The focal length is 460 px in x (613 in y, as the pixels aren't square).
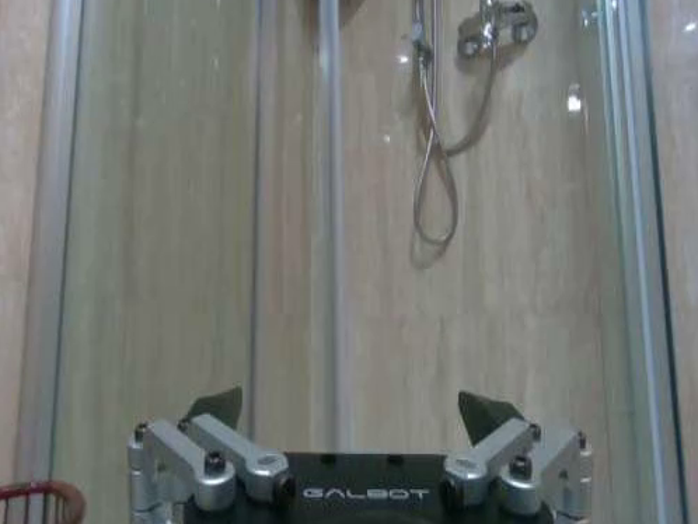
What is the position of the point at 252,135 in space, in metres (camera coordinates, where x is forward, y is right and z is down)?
(0.538, -0.115, -0.114)

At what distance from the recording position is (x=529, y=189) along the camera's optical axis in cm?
118.3

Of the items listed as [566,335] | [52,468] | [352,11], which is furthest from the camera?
[352,11]

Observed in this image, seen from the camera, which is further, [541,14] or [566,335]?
[541,14]

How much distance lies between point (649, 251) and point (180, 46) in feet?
2.434

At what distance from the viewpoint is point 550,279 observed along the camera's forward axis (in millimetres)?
1142

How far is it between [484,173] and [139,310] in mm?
933

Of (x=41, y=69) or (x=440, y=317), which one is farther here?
(x=440, y=317)

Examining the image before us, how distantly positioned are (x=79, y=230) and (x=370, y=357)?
2.675 ft

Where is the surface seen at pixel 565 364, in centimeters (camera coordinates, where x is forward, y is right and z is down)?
(110.9, 51.3, 18.2)

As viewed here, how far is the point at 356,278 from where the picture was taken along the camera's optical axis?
52.18 inches

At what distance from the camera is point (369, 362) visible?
128.6 centimetres

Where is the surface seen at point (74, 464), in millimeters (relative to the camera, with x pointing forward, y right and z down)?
(603, -371, 205)

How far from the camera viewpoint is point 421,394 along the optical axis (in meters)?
1.227

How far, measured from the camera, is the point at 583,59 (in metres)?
1.116

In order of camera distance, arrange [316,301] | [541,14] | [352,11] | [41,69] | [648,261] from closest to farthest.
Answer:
[316,301] → [41,69] → [648,261] → [541,14] → [352,11]

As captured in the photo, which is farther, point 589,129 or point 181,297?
point 589,129

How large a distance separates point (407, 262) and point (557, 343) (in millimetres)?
402

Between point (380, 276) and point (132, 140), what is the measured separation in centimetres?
79.8

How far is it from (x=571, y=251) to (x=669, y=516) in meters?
0.536

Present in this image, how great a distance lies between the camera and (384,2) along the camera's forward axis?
4.618 feet

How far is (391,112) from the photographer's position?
4.445 feet

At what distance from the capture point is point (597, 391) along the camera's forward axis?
42.28 inches
